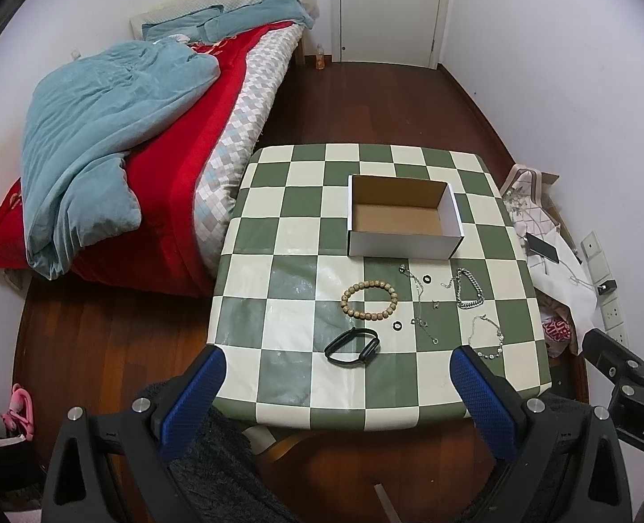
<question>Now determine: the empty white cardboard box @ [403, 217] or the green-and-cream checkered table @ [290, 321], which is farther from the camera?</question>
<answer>the empty white cardboard box</answer>
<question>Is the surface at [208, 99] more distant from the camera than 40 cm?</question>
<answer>yes</answer>
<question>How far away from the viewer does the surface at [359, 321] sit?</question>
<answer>approximately 38.3 cm</answer>
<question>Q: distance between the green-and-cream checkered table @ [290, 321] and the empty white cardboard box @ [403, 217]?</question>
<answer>approximately 26.7 cm</answer>
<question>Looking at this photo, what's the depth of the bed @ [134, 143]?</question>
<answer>approximately 52.0 cm</answer>
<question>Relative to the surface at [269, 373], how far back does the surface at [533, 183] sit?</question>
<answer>approximately 38.0 cm</answer>
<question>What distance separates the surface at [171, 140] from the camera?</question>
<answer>approximately 56.2 cm</answer>
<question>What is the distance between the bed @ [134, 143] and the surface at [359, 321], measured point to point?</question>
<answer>approximately 66.5 cm</answer>
